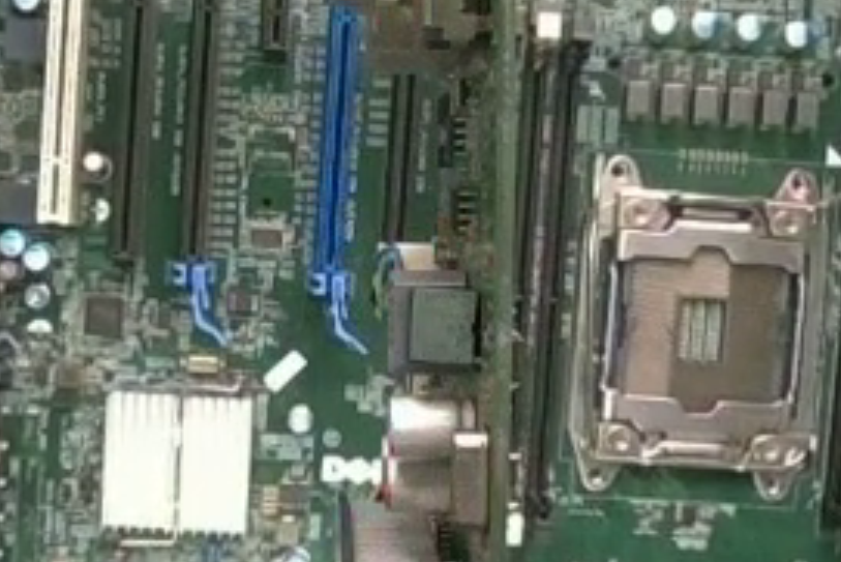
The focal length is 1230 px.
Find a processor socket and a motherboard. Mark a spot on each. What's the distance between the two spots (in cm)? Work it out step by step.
Processor socket: pixel (693, 352), depth ≈ 37.5 cm
Motherboard: pixel (252, 212), depth ≈ 37.2 cm
Gap in the image plane ≈ 14.2 cm
Depth gap = 37.5 − 37.2 = 0.3 cm
Distance = √(gap in the image plane² + depth gap²) = √(14.2² + 0.3²) = 14.2 cm
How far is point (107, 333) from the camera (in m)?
0.371
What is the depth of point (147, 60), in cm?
36.5
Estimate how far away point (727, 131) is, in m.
0.374
